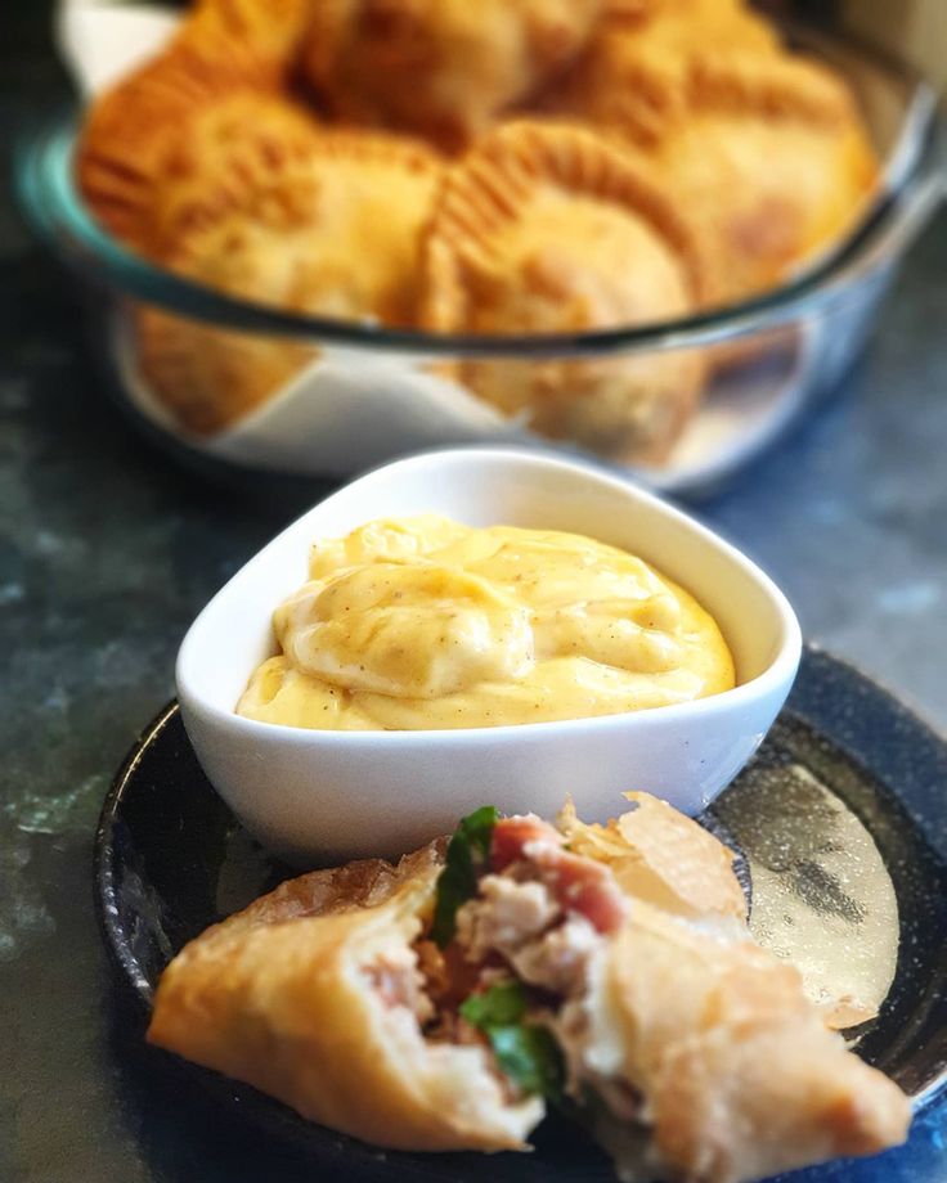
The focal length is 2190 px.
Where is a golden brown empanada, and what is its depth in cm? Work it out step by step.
Pixel: (529, 1004)
Opposite edges: (179, 958), (900, 1092)
Size in pixels = √((900 − 179)² + (1092 − 958)²) = 733 px
Actual size ≈ 10.3 cm
Depth = focal length × actual size ÷ size in pixels = 2190 × 10.3 ÷ 733 = 30.8 cm
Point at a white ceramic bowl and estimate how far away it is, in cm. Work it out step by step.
Pixel: (476, 763)
Opposite edges: (188, 727), (795, 619)
Size in pixels = √((795 − 188)² + (727 − 619)²) = 617 px
Actual size ≈ 9.8 cm
Depth = focal length × actual size ÷ size in pixels = 2190 × 9.8 ÷ 617 = 34.8 cm
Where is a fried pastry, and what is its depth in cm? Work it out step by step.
Pixel: (568, 279)
Opposite edges: (496, 133), (650, 462)
Size in pixels = √((650 − 496)² + (462 − 133)²) = 363 px
Actual size ≈ 8.3 cm
Depth = focal length × actual size ÷ size in pixels = 2190 × 8.3 ÷ 363 = 50.1 cm
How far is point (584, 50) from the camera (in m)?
0.570
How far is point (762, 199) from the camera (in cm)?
55.3
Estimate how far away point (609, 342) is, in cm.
48.0
